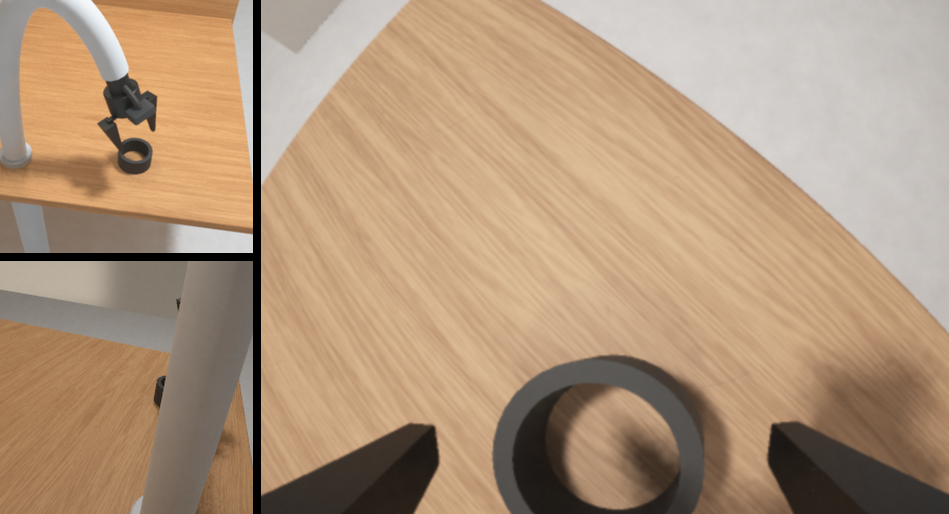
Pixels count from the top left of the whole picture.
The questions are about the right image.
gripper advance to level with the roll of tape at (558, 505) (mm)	88
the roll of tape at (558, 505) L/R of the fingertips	left
